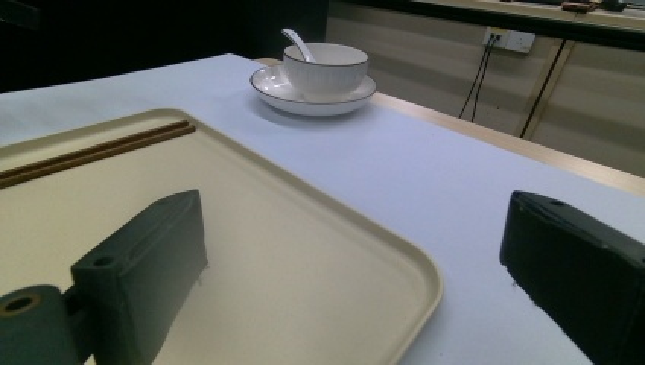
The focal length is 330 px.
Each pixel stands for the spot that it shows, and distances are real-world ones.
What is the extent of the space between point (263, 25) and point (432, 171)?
3.049 feet

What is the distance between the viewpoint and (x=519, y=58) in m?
1.30

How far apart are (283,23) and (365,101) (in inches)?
33.59

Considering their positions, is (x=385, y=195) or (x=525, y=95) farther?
(x=525, y=95)

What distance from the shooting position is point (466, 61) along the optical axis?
1.43 m

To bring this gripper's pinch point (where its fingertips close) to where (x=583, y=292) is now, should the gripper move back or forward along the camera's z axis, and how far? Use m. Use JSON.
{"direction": "back", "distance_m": 0.043}

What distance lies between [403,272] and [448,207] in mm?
96

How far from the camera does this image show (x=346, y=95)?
1.411ft

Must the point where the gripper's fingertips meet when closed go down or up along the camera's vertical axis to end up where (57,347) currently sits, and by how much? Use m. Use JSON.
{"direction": "down", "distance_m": 0.017}

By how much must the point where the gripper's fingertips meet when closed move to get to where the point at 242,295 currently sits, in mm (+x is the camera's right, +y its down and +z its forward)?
(-59, 65, 95)

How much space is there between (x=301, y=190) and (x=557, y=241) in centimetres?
22.8

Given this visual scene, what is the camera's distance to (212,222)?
10.15 inches

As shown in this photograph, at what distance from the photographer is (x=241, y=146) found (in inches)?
13.21

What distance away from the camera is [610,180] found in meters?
0.38

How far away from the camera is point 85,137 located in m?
0.35

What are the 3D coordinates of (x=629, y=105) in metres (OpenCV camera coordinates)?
(1.074, -0.267, 1.150)

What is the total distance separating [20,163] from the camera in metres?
0.31

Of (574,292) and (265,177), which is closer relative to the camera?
(574,292)

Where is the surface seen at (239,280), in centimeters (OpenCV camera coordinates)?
(-5.4, 6.4, 21.6)

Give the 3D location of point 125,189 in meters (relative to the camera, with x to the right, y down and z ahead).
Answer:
(-0.171, 0.006, 0.286)

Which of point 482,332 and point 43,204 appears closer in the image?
point 482,332

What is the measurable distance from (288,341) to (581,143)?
5.016ft

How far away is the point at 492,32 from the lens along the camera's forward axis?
1.30 metres

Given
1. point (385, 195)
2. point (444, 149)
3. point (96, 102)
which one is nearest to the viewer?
point (385, 195)

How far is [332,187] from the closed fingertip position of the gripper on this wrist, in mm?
200

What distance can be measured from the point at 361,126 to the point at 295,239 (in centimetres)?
22.0

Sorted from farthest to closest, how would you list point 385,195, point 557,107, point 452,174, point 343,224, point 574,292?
point 557,107 → point 452,174 → point 385,195 → point 343,224 → point 574,292
